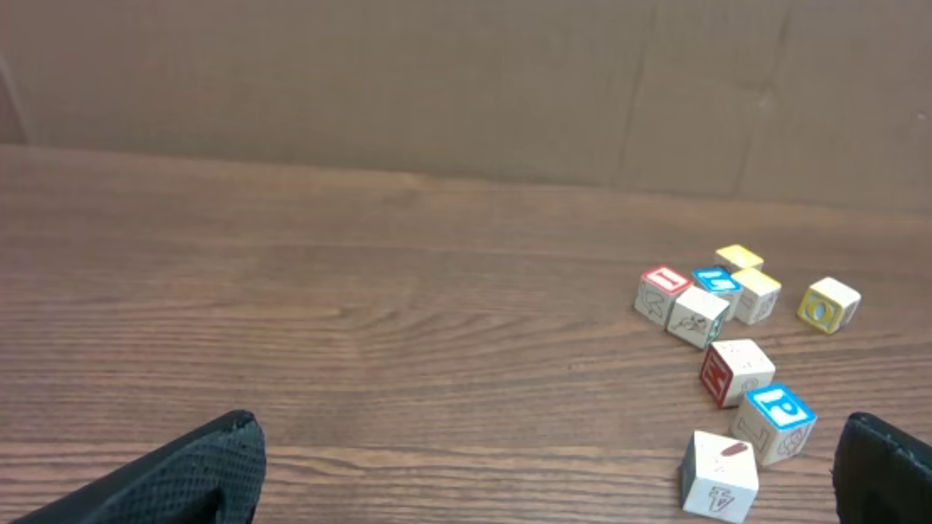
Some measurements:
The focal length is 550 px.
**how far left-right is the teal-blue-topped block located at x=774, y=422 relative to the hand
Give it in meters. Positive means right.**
0.127

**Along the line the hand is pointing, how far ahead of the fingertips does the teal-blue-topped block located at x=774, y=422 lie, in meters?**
0.155

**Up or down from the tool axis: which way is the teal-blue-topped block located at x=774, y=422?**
down

